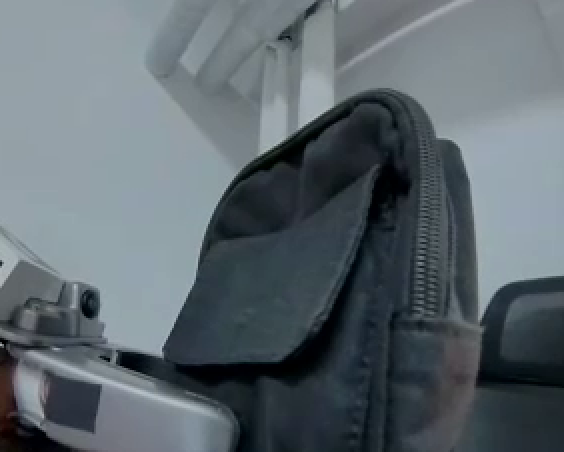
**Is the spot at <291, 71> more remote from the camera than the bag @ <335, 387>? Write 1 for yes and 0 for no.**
1

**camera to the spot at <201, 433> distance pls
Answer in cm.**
roughly 8.2 centimetres

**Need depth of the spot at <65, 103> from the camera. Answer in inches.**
roughly 36.4 inches

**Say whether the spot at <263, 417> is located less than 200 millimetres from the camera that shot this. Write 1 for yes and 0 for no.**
1

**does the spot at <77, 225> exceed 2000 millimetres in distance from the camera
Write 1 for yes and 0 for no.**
0

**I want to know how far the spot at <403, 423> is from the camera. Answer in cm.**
roughly 6.4 centimetres

